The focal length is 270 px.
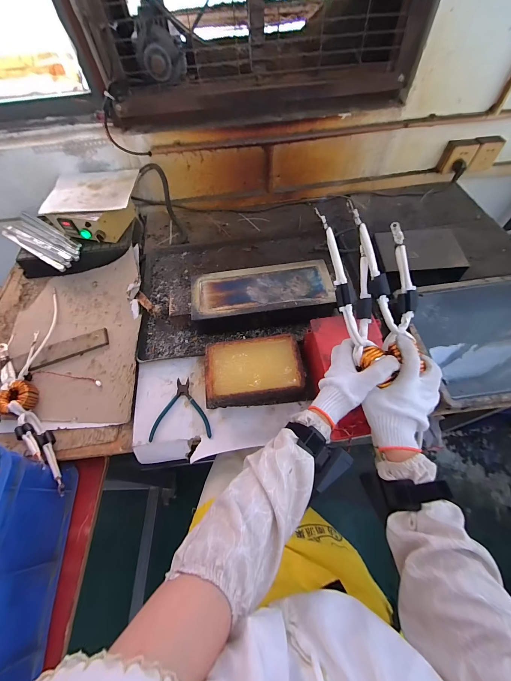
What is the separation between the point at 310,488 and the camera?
1.139 feet

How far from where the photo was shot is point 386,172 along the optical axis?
3.184 ft

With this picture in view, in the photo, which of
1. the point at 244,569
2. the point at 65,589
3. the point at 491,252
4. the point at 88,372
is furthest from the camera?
the point at 491,252

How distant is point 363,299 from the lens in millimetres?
437

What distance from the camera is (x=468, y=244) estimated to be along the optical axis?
0.839 meters

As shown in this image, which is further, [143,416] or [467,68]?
[467,68]

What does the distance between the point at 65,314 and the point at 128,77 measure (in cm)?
65.5

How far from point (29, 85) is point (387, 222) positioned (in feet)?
3.670

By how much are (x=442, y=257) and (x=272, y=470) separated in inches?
26.90

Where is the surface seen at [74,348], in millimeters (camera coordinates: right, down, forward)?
(-481, 21, 723)

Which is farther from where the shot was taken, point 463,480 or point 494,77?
point 463,480

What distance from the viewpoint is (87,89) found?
2.547ft

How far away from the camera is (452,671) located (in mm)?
235

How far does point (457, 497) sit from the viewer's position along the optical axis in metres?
1.231

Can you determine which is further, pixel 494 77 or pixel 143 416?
pixel 494 77

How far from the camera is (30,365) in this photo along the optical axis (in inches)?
27.25

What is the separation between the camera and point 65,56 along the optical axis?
2.329 ft

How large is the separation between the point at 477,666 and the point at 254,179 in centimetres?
113.7

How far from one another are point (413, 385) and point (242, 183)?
0.897 metres

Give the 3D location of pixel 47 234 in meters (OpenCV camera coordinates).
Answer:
(-0.659, -0.336, 0.857)

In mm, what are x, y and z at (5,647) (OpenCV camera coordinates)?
(-379, 465, 411)

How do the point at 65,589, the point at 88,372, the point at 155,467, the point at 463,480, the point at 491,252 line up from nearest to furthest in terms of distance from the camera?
the point at 65,589, the point at 88,372, the point at 491,252, the point at 155,467, the point at 463,480

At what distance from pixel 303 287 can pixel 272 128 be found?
0.547 meters
